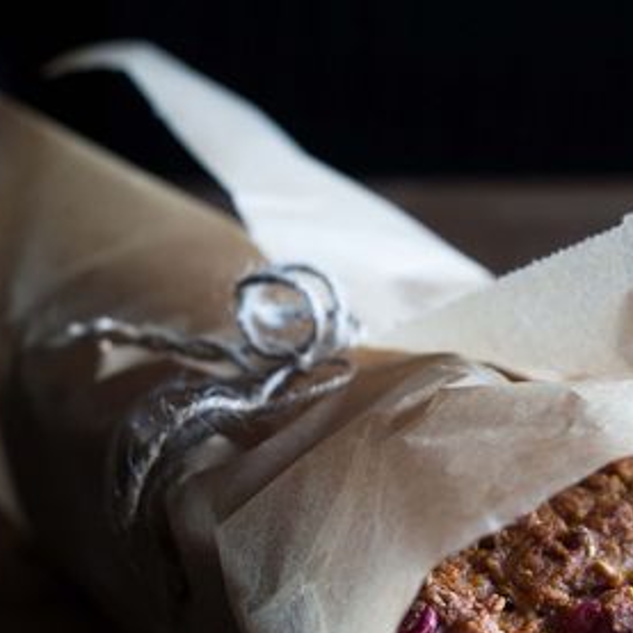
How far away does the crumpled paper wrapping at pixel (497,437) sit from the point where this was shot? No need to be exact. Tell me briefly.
The crumpled paper wrapping at pixel (497,437) has a depth from the camera of 594 mm.
